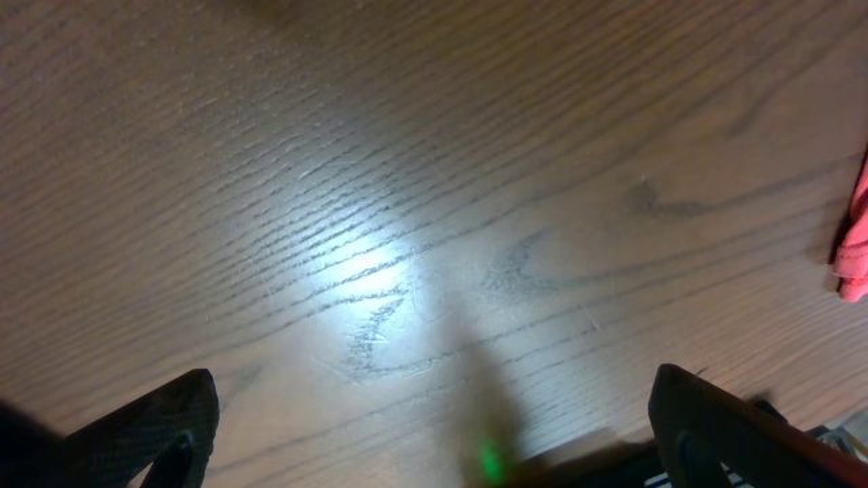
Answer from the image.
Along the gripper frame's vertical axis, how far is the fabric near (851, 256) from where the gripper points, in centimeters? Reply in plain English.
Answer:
The up/down offset of the fabric near (851, 256) from the tool axis, in the tool frame, is 3.6 cm down.
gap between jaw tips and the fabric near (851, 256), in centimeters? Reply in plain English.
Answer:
Right now, the fabric near (851, 256) is 27.5 cm from the gripper tips.
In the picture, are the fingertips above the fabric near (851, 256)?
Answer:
No.
